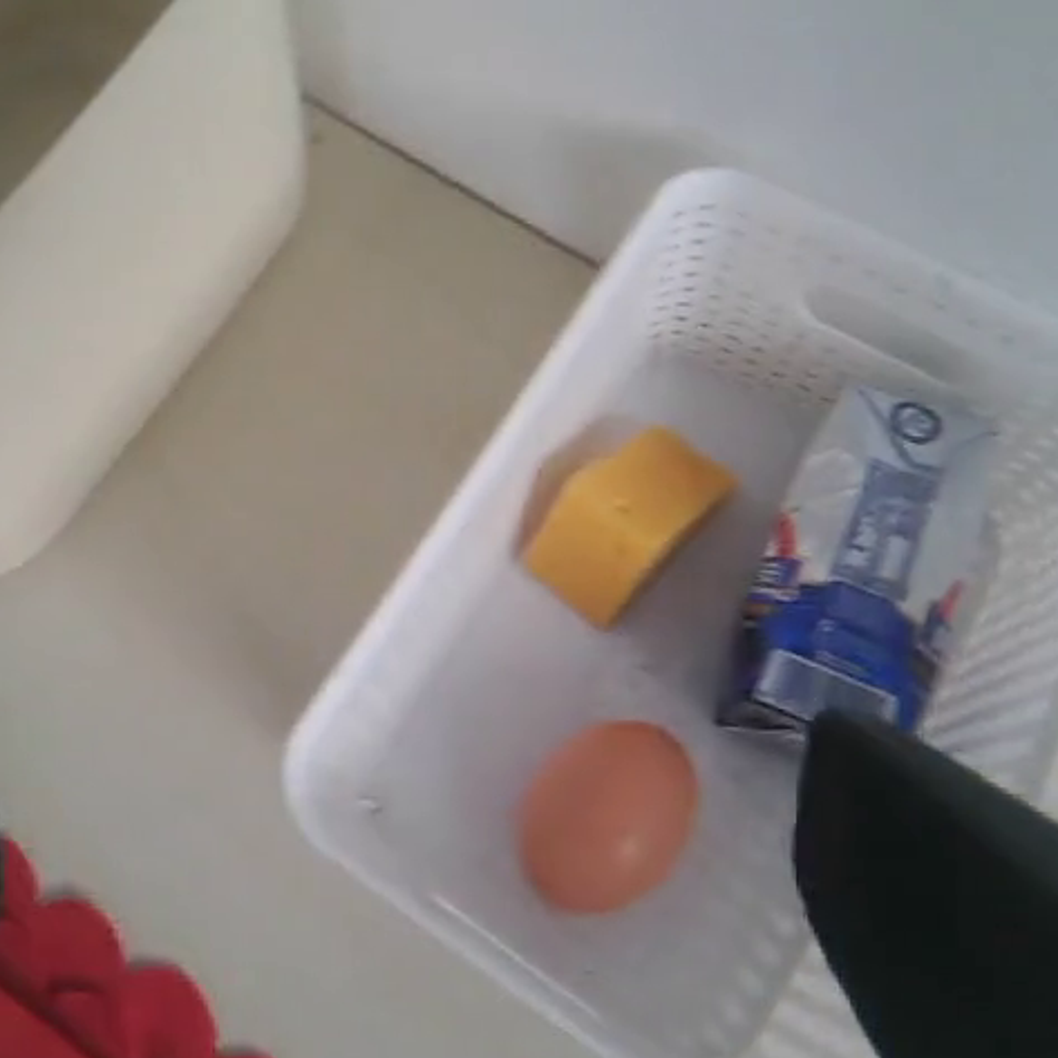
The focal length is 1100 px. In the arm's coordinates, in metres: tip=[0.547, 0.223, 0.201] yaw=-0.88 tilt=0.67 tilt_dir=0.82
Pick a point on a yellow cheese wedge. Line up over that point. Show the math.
Yellow cheese wedge: pixel (620, 515)
Spot straight below the gripper: (443, 829)
Offset right in the picture ≈ 0.052 m
Offset up in the picture ≈ 0.085 m
Picture right, in the arm's axes = (cos(yaw), sin(yaw)) = (cos(-0.88), sin(-0.88)) = (0.637, -0.771)
Picture up, in the arm's axes = (-sin(yaw), cos(yaw)) = (0.771, 0.637)
Move = offset right × picture right + offset up × picture up = 0.052 × (0.637, -0.771) + 0.085 × (0.771, 0.637) = (0.099, 0.014) m
Goal = tip + move = (0.547, 0.223) + (0.099, 0.014) = (0.646, 0.237) m
Distance to move = √(0.099² + 0.014²) = 0.100 m
Lined up before the move (within 0.02 m)? 0.100 ≥ 0.02, so no
